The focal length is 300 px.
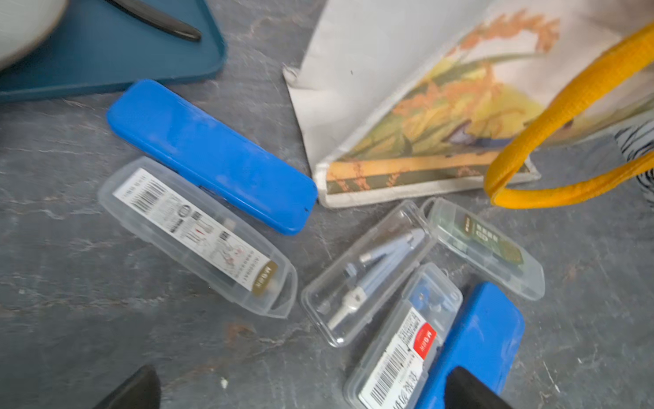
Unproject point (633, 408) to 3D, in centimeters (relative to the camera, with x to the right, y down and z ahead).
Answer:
(30.1, 18.9, 31.5)

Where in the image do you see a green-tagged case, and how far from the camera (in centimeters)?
[482,248], 29.2 centimeters

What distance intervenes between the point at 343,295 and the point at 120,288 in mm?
149

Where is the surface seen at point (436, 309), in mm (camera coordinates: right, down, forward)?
(86, 79, 244)

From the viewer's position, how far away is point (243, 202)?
21.4cm

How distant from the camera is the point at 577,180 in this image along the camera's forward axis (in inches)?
17.78

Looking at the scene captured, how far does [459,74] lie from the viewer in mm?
194

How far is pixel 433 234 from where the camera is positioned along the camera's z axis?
0.924 feet

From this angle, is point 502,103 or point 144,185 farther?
point 502,103

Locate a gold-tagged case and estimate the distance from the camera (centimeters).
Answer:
(198, 239), 18.6 centimeters

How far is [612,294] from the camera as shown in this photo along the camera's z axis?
376 millimetres

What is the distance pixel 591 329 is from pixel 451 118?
0.283m

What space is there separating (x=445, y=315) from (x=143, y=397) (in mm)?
224

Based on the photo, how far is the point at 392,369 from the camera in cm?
20.8

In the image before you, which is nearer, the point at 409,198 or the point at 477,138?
the point at 477,138

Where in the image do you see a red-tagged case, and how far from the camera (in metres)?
(402,354), 0.215 metres

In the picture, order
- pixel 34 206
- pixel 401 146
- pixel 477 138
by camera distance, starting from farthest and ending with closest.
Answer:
pixel 477 138 → pixel 401 146 → pixel 34 206

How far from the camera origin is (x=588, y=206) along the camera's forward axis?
0.434 meters

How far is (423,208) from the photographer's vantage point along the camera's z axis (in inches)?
11.65

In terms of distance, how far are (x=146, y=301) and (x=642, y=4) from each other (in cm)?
30.3
